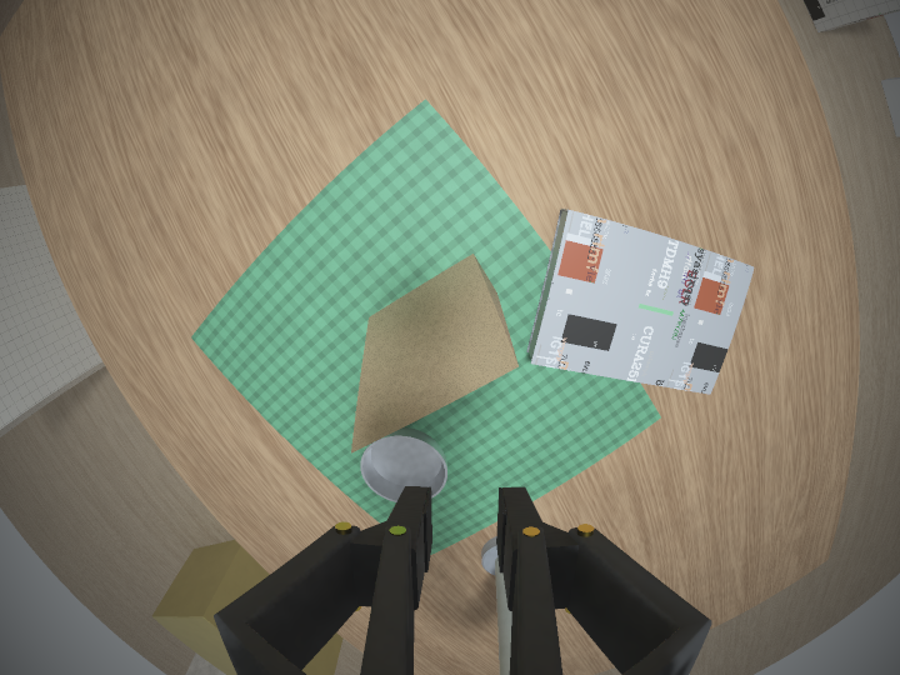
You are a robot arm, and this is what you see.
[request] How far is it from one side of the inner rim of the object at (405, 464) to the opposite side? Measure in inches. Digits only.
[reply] 4.2
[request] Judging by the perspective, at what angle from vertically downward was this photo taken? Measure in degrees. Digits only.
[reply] 20
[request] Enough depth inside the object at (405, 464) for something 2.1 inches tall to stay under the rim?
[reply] No.
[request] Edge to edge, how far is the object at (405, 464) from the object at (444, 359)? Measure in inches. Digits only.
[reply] 3.7
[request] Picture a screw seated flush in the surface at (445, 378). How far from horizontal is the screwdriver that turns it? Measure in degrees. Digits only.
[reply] 14
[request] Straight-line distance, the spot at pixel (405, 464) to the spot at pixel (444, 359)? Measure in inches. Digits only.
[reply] 10.5
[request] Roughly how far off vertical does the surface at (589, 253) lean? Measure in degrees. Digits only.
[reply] 90
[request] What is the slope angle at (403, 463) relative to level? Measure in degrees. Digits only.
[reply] 0
